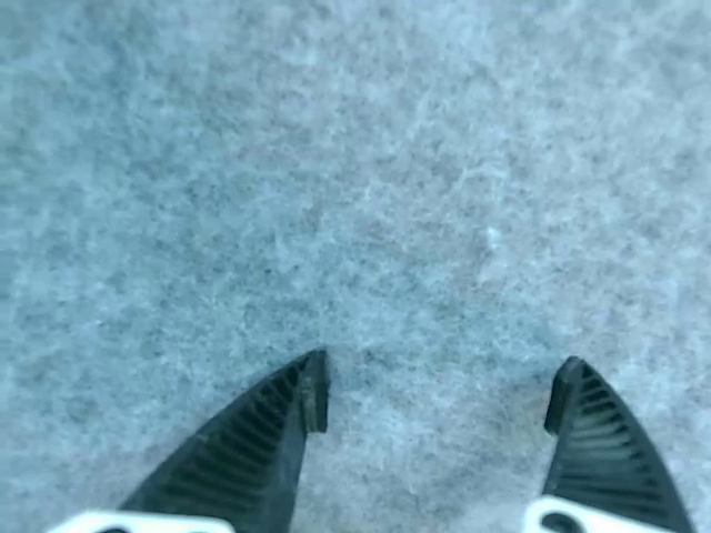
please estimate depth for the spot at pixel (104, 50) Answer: Around 10.8 cm
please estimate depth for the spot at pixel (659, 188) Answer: Around 11.9 cm
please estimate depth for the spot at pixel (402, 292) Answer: Around 11.8 cm
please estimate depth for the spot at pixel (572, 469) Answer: Around 8.4 cm
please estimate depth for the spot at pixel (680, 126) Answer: Around 11.8 cm
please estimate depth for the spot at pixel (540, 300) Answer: Around 12.1 cm
